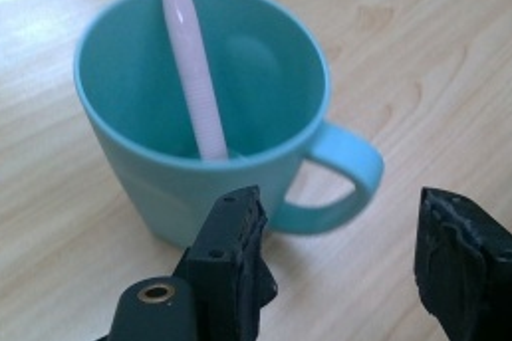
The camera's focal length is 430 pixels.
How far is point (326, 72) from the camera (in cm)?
15.9
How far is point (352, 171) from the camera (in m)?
0.156
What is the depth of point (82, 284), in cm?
20.9
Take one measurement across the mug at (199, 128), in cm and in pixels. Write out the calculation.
Physical size ≈ 9.0 cm
Edge pixels: (116, 176), (323, 59)
Size in pixels = √((323 - 116)² + (176 - 59)²) = 238 px
